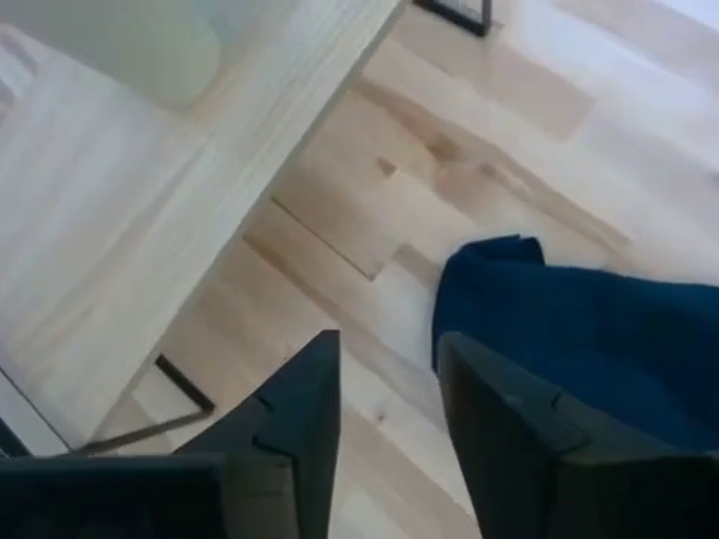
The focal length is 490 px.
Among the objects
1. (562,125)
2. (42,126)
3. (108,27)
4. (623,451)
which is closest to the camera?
(623,451)

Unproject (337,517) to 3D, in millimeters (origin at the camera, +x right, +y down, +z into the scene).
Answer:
(-17, 196, 385)

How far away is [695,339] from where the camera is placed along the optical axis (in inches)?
12.59

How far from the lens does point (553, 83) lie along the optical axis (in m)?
0.384

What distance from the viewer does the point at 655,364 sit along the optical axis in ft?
1.069

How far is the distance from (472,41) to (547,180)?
13.4cm

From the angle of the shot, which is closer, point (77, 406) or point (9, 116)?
point (77, 406)

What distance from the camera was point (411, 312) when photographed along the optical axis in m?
0.390

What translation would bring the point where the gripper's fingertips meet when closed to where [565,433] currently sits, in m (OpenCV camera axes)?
(0.018, 0.003, -0.044)

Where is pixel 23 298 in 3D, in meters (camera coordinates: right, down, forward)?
(-0.215, 0.019, 0.309)

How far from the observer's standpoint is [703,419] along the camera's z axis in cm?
31.5

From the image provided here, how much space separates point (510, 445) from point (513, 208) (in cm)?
32.9

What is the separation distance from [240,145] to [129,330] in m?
0.126

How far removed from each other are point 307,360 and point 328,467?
0.018 metres

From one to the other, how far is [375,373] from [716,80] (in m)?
0.333

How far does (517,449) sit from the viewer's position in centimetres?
7.2

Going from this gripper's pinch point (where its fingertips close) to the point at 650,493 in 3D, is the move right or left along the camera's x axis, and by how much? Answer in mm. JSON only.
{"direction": "right", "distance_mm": 18}

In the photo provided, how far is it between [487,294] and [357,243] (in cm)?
11.6

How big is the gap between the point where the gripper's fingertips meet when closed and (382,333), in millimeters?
287

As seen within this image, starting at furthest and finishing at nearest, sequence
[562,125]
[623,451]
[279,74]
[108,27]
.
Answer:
[562,125]
[279,74]
[108,27]
[623,451]

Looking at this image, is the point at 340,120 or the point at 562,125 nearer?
the point at 562,125

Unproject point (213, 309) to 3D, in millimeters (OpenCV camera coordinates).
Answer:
(-130, 35, 434)

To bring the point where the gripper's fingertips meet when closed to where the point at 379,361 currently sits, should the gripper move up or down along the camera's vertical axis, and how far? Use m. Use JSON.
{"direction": "down", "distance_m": 0.055}

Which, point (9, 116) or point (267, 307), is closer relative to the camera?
point (9, 116)

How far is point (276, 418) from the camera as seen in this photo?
0.067 m

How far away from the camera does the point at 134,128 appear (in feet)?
0.996

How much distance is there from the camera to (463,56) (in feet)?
1.331
